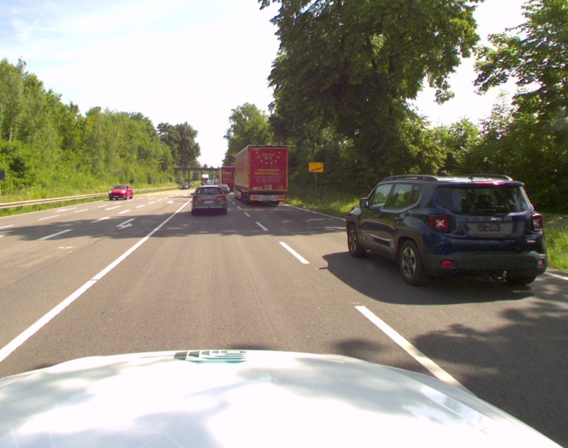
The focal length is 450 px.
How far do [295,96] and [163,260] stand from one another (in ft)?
53.9

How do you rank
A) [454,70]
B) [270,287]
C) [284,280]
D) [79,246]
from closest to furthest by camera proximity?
1. [270,287]
2. [284,280]
3. [79,246]
4. [454,70]

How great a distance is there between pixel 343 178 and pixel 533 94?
18104 millimetres

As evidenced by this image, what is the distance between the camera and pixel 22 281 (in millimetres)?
6714

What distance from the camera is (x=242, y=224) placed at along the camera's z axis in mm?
16770

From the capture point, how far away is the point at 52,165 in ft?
166

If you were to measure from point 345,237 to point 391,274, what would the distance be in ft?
16.4

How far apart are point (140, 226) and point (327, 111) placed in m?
13.7

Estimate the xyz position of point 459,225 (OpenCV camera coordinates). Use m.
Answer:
(2.16, -0.01, 6.24)

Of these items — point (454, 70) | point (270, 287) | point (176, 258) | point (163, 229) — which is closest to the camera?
point (270, 287)

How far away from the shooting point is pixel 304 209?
1054 inches

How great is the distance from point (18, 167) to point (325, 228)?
34.9 metres

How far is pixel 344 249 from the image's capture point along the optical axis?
10.6 m

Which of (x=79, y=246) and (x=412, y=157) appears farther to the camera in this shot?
(x=412, y=157)

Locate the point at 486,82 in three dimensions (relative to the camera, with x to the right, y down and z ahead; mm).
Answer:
(8366, -5999, 20343)

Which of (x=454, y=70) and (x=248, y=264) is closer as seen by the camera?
(x=248, y=264)

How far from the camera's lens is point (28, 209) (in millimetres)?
29214

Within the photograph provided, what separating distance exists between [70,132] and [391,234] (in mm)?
71928

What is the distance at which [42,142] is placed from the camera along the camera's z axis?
47.0m

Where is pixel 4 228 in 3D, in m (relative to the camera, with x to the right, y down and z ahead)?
(-11.65, 0.25, 16.97)

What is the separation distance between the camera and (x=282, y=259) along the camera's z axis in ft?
30.3

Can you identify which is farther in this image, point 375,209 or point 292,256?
point 292,256

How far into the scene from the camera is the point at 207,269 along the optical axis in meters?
8.07
